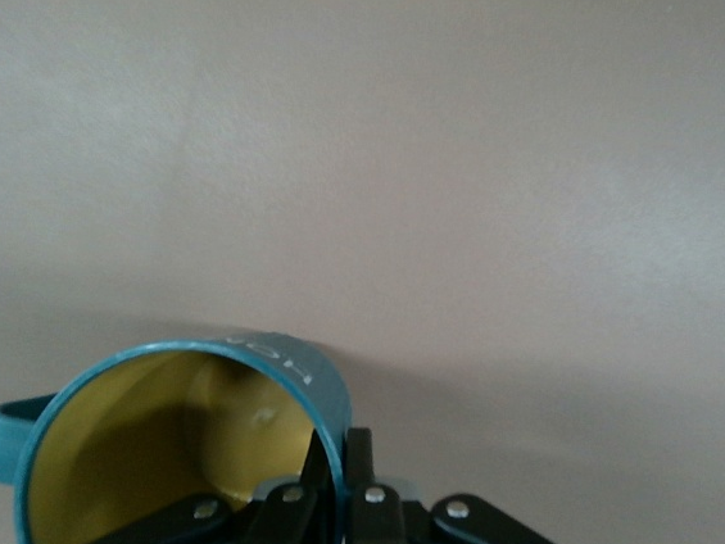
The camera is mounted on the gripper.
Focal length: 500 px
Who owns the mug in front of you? I can't tell from the photo who owns the mug.
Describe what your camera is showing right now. A blue mug with a yellow inside lies on its side on a plain, pale surface, with black gripper fingers at its rim.
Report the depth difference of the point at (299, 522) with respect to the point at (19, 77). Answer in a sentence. My estimate is -12.9 cm.
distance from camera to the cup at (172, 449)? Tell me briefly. 20.6 cm or so.
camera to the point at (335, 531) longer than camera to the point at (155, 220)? nope
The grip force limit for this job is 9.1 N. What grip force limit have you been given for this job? The grip force limit is 9.1 N.
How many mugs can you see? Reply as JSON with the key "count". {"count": 1}
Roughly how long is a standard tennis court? About 24 metres
